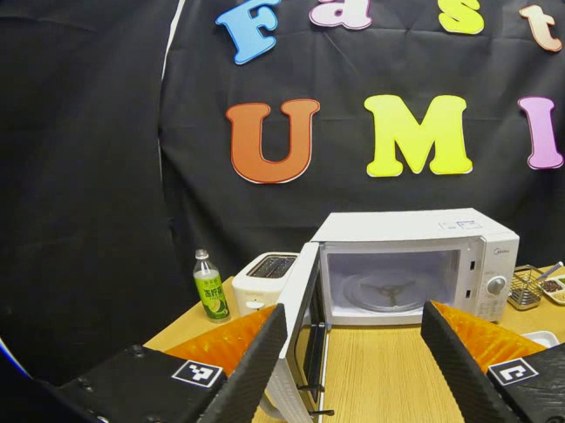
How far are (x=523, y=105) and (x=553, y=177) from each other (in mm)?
316

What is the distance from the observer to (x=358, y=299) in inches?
22.46

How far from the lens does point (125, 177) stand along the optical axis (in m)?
0.76

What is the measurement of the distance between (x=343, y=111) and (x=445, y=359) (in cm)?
81.6

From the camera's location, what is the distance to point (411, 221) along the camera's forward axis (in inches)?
21.75

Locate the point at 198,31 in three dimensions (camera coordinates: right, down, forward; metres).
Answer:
(-0.381, -0.732, 0.817)

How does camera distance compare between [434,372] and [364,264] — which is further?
[364,264]

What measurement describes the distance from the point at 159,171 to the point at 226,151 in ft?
0.79

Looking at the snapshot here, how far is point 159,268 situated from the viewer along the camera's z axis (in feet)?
2.80

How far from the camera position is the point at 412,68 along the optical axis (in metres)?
0.70

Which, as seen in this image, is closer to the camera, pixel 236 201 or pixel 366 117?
pixel 366 117

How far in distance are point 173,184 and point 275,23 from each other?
71.3 centimetres

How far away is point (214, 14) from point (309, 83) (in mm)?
548

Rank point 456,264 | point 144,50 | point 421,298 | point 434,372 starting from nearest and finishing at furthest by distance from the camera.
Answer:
point 434,372, point 456,264, point 421,298, point 144,50

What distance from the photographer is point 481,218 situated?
492mm

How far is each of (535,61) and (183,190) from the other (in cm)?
138.6

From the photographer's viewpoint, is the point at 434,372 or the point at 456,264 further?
the point at 456,264

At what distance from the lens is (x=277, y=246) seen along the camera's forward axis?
0.87 meters

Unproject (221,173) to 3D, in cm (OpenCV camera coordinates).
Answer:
(-19.6, -13.0, 86.6)

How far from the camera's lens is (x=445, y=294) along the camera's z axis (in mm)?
501

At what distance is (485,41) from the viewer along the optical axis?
600mm

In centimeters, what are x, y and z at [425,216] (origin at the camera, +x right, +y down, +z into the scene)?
(32.6, 1.8, 58.3)

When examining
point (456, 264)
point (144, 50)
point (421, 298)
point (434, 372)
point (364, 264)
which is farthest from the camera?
point (144, 50)
